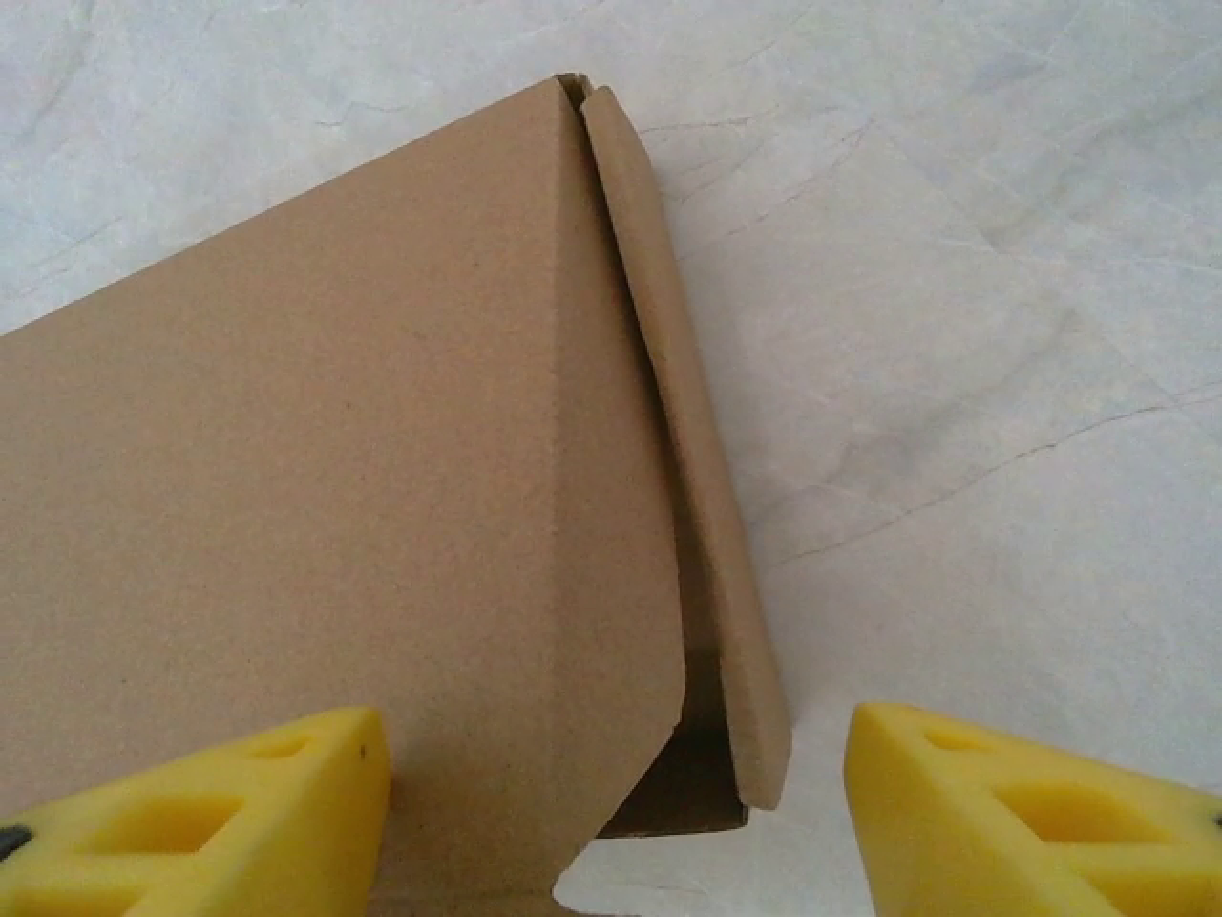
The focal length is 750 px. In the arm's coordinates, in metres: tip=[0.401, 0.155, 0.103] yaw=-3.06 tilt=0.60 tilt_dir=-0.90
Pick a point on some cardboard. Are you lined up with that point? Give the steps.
Cardboard: pixel (379, 449)
Where the gripper would land, going straight down: (708, 656)
Error right in the picture: about -0.049 m
Error up in the picture: about 0.038 m
Picture right, in the arm's axes = (cos(yaw), sin(yaw)) = (cos(-3.06), sin(-3.06)) = (-0.997, -0.082)
Picture up, in the arm's axes = (-sin(yaw), cos(yaw)) = (0.082, -0.997)
Move = error right * picture right + error up * picture up = -0.049 * (-0.997, -0.082) + 0.038 * (0.082, -0.997) = (0.052, -0.034) m
Target = tip + move = (0.401, 0.155) + (0.052, -0.034) = (0.453, 0.121) m
Length of the move = sqrt(0.052^2 + (-0.034)^2) = 0.062 m
Lined up (within 0.02 m)? 0.062 >= 0.02, so no
